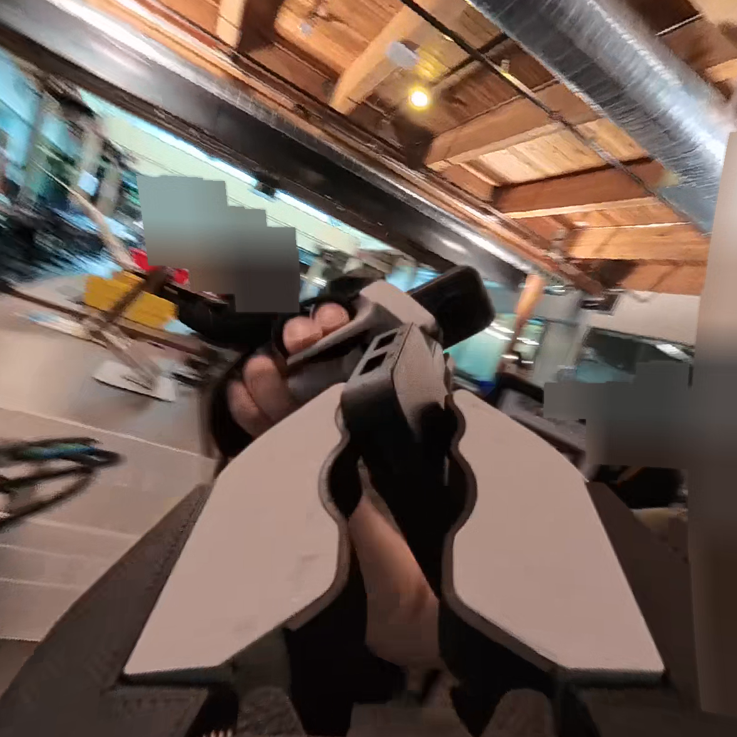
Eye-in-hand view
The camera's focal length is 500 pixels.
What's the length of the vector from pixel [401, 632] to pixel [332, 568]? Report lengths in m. about 0.393 metres
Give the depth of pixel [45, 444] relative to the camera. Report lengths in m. about 0.451 metres
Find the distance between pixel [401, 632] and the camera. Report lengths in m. about 0.410 metres
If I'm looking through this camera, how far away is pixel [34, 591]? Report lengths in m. about 0.358 metres
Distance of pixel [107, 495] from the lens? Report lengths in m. about 0.552 metres
